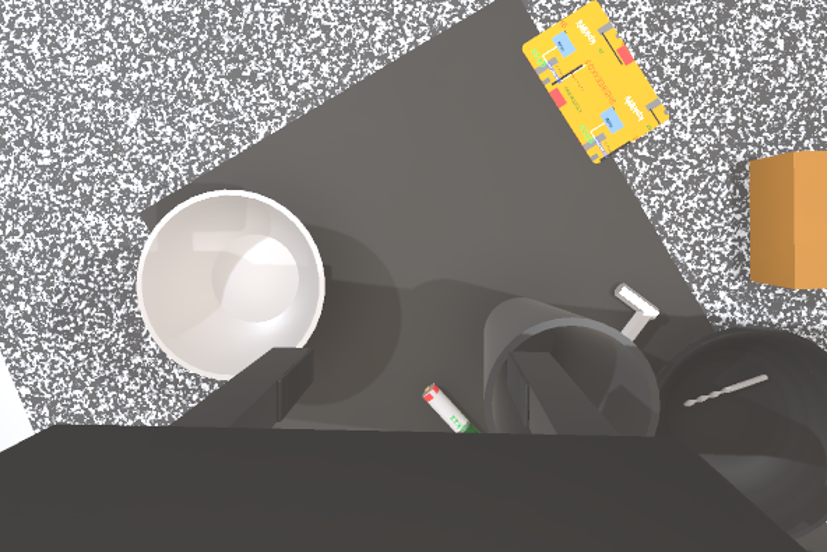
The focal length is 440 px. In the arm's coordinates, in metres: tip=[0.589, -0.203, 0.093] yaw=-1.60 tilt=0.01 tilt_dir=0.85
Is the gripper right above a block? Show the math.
Block: pixel (812, 220)
Going straight down, the gripper lands at: (423, 310)
Gap right in the image ≈ 0.207 m
Gap up in the image ≈ 0.059 m
Image right, in the arm's axes = (cos(yaw), sin(yaw)) = (cos(-1.60), sin(-1.60)) = (-0.029, -1.000)
Image up, in the arm's axes = (-sin(yaw), cos(yaw)) = (1.000, -0.029)
Move = gap right · image right + gap up · image up = 0.207 · (-0.029, -1.000) + 0.059 · (1.000, -0.029) = (0.053, -0.209) m
New position = tip + move = (0.589, -0.203) + (0.053, -0.209) = (0.642, -0.412) m
Length of the move = √(0.053² + (-0.209)²) = 0.216 m
Lined up (within 0.02 m)? 0.216 ≥ 0.02, so no
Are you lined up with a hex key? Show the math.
Hex key: pixel (640, 309)
Going straight down, the gripper lands at: (423, 310)
Gap right in the image ≈ 0.130 m
Gap up in the image ≈ 0.005 m
Image right, in the arm's axes = (cos(yaw), sin(yaw)) = (cos(-1.60), sin(-1.60)) = (-0.029, -1.000)
Image up, in the arm's axes = (-sin(yaw), cos(yaw)) = (1.000, -0.029)
Move = gap right · image right + gap up · image up = 0.130 · (-0.029, -1.000) + 0.005 · (1.000, -0.029) = (0.001, -0.130) m
New position = tip + move = (0.589, -0.203) + (0.001, -0.130) = (0.590, -0.333) m
Length of the move = √(0.001² + (-0.130)²) = 0.130 m
Lined up (within 0.02 m)? 0.130 ≥ 0.02, so no
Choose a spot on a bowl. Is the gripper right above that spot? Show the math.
Bowl: pixel (229, 282)
Going straight down, the gripper lands at: (423, 310)
Gap right in the image ≈ -0.121 m
Gap up in the image ≈ 0.015 m
Image right, in the arm's axes = (cos(yaw), sin(yaw)) = (cos(-1.60), sin(-1.60)) = (-0.029, -1.000)
Image up, in the arm's axes = (-sin(yaw), cos(yaw)) = (1.000, -0.029)
Move = gap right · image right + gap up · image up = -0.121 · (-0.029, -1.000) + 0.015 · (1.000, -0.029) = (0.019, 0.121) m
New position = tip + move = (0.589, -0.203) + (0.019, 0.121) = (0.608, -0.082) m
Length of the move = √(0.019² + 0.121²) = 0.122 m
Lined up (within 0.02 m)? 0.122 ≥ 0.02, so no
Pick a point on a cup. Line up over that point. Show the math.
Cup: pixel (580, 355)
Going straight down, the gripper lands at: (423, 310)
Gap right in the image ≈ 0.084 m
Gap up in the image ≈ -0.014 m
Image right, in the arm's axes = (cos(yaw), sin(yaw)) = (cos(-1.60), sin(-1.60)) = (-0.029, -1.000)
Image up, in the arm's axes = (-sin(yaw), cos(yaw)) = (1.000, -0.029)
Move = gap right · image right + gap up · image up = 0.084 · (-0.029, -1.000) + (-0.014) · (1.000, -0.029) = (-0.016, -0.084) m
New position = tip + move = (0.589, -0.203) + (-0.016, -0.084) = (0.573, -0.287) m
Length of the move = √((-0.016)² + (-0.084)²) = 0.086 m
Lined up before the move (within 0.02 m)? 0.086 ≥ 0.02, so no
